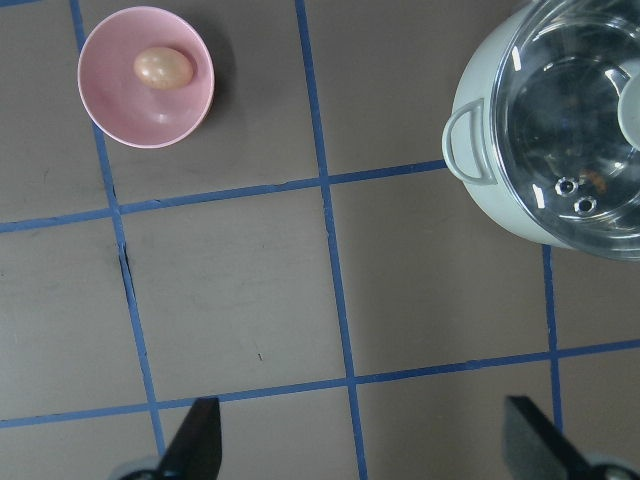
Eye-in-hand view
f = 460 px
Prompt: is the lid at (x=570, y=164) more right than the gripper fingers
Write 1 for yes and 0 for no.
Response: 1

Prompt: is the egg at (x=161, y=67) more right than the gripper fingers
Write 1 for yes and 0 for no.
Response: 0

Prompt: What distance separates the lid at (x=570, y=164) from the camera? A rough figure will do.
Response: 18 in

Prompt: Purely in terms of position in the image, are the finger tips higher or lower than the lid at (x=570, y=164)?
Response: lower

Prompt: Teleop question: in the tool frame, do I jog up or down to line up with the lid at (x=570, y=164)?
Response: up

